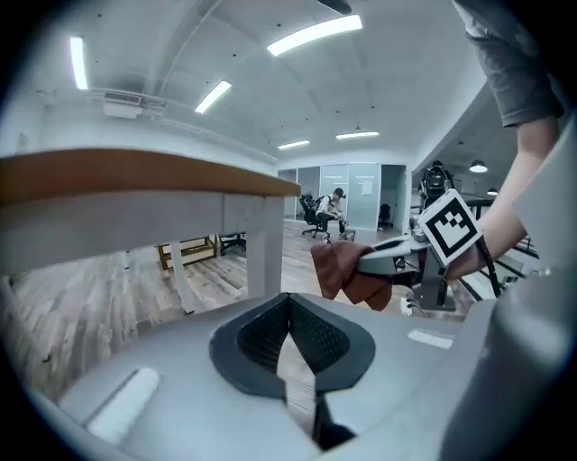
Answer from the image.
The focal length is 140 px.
Input: How far away from the viewer does point x=236, y=130 sit?
Output: around 3.83 meters
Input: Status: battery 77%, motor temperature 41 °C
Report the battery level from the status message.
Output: The battery level is 77%.
Input: Given 0.1 meters, is the leg seen at x=266, y=253 nearer the camera than that? Yes or no?
Output: no
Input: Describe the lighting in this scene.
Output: Bright, cool overhead lighting
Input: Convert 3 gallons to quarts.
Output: 12 quarts
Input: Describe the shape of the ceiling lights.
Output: The ceiling lights are mostly long, straight strips.
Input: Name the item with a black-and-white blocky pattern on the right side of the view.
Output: A square fiducial marker
